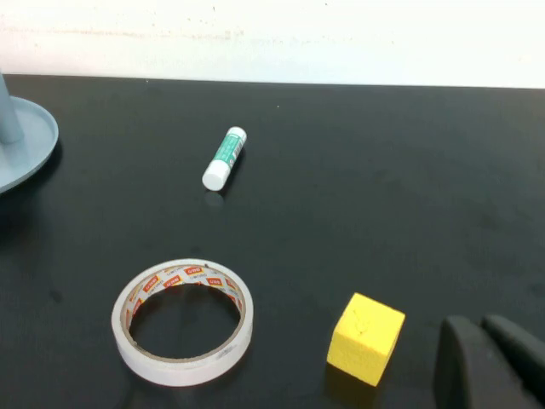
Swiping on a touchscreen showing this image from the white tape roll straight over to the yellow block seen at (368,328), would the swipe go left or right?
right

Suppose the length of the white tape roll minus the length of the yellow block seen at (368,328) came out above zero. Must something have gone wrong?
no

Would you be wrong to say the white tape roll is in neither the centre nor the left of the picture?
yes

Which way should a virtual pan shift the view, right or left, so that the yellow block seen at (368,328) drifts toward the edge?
left

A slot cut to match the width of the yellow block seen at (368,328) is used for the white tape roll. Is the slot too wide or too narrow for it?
too narrow

